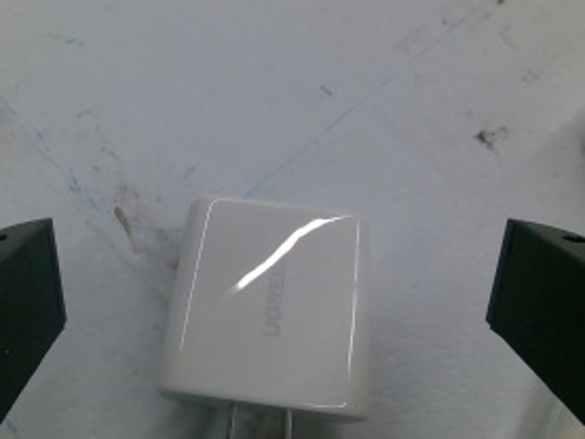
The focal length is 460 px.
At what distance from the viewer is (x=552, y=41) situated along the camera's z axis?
0.20 meters

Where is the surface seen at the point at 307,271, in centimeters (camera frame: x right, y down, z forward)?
(0.3, 1.2, 11.0)

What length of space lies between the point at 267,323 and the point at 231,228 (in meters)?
0.03

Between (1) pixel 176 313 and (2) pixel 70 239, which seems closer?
(1) pixel 176 313

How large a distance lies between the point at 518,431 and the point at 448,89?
0.12m

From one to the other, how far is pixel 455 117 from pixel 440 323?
7.8cm

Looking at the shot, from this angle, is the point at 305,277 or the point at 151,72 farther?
the point at 151,72

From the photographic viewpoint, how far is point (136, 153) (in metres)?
0.15

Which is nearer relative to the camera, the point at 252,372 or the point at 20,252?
the point at 20,252

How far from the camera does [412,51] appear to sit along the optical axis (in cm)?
18.7

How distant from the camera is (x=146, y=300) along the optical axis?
0.13 meters

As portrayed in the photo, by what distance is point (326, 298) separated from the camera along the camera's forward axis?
108mm

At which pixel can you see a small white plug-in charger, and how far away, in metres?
(267, 302), 0.105 metres

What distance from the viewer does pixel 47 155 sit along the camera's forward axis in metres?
0.14

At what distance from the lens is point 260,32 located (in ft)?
0.59

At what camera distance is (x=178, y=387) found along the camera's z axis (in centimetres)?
9.5

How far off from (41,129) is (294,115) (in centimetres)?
8.8

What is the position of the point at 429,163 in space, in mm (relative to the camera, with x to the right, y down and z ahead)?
(46, -19, 163)
